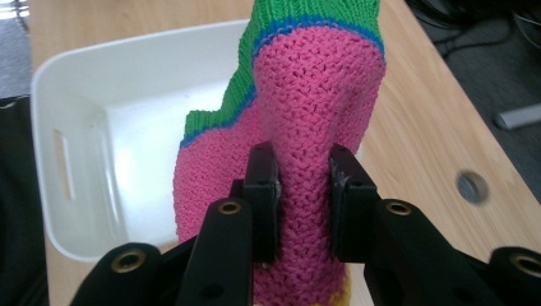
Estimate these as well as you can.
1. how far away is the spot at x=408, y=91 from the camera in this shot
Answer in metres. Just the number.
0.43
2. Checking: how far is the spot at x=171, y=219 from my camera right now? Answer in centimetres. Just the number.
31
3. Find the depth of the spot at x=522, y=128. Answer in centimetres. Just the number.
122
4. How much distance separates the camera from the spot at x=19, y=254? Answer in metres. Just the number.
0.29
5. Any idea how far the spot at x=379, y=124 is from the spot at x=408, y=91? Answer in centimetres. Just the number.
9
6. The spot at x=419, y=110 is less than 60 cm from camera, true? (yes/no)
Yes
